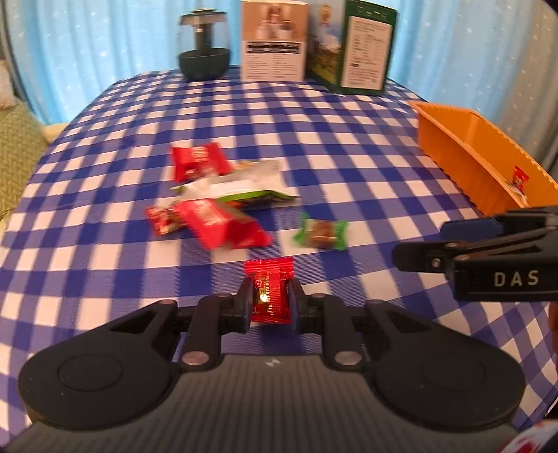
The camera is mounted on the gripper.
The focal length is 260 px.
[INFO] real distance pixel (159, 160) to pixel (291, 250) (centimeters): 19
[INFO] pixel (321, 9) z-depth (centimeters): 39
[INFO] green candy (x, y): (320, 233)
